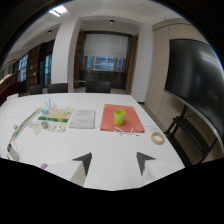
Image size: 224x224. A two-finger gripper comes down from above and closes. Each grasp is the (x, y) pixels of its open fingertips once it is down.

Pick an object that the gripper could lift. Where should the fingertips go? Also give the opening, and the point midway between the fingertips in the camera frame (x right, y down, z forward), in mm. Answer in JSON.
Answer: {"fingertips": [[113, 117], [124, 119]], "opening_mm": 76, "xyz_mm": [44, 40, 553]}

